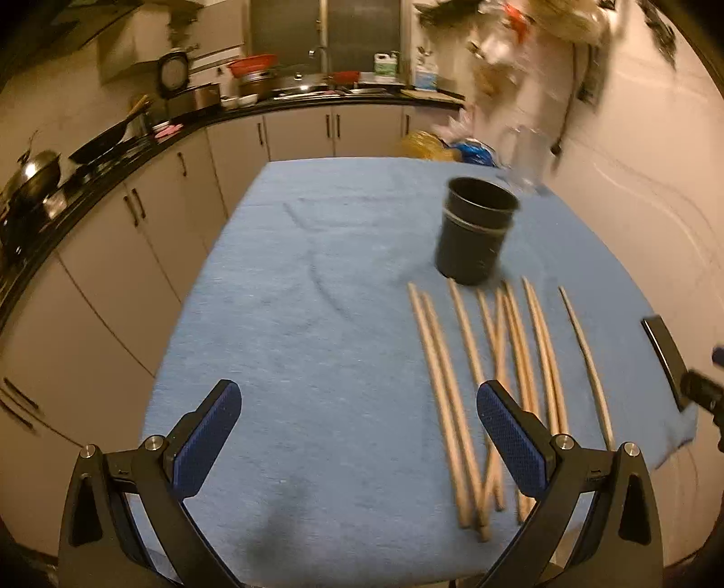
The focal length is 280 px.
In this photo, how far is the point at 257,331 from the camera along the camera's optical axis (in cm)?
25.2

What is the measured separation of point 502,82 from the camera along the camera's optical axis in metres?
0.752

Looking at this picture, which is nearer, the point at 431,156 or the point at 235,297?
the point at 235,297

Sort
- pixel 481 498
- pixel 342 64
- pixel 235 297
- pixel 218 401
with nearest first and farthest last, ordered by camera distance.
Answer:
1. pixel 218 401
2. pixel 481 498
3. pixel 235 297
4. pixel 342 64

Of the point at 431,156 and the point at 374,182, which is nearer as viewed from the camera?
the point at 374,182

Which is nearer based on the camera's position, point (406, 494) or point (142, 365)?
point (406, 494)

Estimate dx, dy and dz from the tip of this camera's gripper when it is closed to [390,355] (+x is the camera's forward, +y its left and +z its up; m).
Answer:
(0.107, -0.027, -0.012)

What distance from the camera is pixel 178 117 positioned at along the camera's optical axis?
1.032 metres

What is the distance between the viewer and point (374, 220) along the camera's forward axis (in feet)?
1.271

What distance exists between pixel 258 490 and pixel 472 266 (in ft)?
0.946

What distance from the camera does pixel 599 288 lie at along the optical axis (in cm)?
30.3

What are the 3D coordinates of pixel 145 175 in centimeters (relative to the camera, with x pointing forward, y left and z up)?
(74.2, 81.5, 48.0)

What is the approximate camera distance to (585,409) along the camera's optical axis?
18.7 cm

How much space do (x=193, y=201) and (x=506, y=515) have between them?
153.0 cm

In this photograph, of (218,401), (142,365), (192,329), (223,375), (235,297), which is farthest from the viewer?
(142,365)

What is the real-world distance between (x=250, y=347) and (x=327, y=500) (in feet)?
0.491

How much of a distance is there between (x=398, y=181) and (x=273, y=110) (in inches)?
44.66

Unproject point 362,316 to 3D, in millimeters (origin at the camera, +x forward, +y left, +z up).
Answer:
(267, -2, -14)

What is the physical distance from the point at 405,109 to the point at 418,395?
1466 mm

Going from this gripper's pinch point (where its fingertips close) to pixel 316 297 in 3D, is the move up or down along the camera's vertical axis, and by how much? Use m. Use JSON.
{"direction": "up", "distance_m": 0.039}

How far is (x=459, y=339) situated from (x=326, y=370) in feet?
0.410

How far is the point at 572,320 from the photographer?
261 millimetres

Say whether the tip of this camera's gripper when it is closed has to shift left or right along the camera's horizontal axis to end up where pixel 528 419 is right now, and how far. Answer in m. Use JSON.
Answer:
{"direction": "right", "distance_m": 0.057}

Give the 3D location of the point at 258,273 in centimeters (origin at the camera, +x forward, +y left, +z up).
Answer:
(30.7, 11.8, 3.2)

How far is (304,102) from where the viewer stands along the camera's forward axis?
113.6cm

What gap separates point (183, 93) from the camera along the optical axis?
94.2 cm

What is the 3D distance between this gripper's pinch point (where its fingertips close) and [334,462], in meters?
0.092
